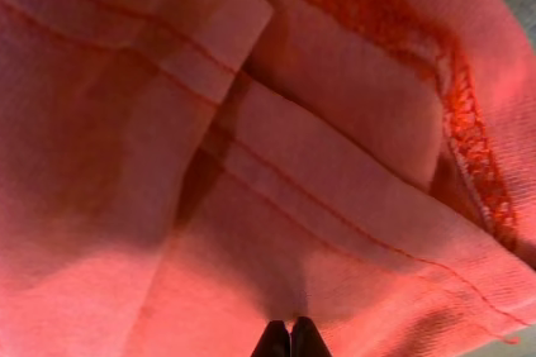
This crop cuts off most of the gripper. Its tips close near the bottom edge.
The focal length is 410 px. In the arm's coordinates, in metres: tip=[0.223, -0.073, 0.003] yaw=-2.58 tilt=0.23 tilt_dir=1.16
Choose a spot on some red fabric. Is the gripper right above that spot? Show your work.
Red fabric: pixel (214, 153)
Where the gripper would land: (297, 314)
Gap right in the image ≈ -0.018 m
Gap up in the image ≈ 0.042 m
Image right, in the arm's axes = (cos(yaw), sin(yaw)) = (cos(-2.58), sin(-2.58)) = (-0.846, -0.533)
Image up, in the arm's axes = (-sin(yaw), cos(yaw)) = (0.533, -0.846)
Move = gap right × image right + gap up × image up = -0.018 × (-0.846, -0.533) + 0.042 × (0.533, -0.846) = (0.038, -0.026) m
New position = tip + move = (0.223, -0.073) + (0.038, -0.026) = (0.261, -0.099) m
Distance to move = √(0.038² + (-0.026)²) = 0.046 m
Lined up (within 0.02 m)? 0.046 ≥ 0.02, so no
